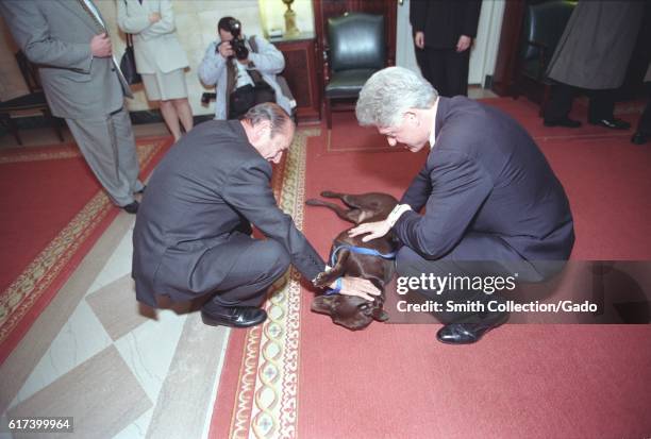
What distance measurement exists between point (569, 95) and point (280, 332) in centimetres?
344

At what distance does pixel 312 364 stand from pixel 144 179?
2.61 meters

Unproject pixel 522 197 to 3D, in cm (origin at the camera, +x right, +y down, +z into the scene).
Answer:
(74, -8, 133)

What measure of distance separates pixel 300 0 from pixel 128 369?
395 centimetres

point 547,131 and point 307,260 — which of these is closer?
point 307,260

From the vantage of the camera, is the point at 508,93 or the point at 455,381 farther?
the point at 508,93

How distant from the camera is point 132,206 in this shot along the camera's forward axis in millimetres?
2797

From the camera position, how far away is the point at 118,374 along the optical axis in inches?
64.2

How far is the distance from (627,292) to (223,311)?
6.43ft

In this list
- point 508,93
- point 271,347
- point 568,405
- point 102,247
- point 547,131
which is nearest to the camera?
point 568,405

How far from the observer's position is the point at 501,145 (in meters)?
1.24

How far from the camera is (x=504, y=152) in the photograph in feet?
4.09

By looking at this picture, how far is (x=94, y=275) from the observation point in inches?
88.4

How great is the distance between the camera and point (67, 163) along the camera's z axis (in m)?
3.73

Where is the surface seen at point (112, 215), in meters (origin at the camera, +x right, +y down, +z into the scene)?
(-1.69, -0.03, 2.84)

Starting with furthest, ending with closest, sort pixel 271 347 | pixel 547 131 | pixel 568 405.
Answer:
1. pixel 547 131
2. pixel 271 347
3. pixel 568 405

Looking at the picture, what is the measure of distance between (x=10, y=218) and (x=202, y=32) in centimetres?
256

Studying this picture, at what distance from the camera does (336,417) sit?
1.40 m

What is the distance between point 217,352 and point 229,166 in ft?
3.03

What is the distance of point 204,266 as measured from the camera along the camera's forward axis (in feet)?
4.82

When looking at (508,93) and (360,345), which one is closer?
(360,345)

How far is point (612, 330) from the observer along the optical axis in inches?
63.8

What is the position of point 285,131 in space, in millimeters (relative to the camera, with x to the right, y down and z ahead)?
(-160, -354, 1435)
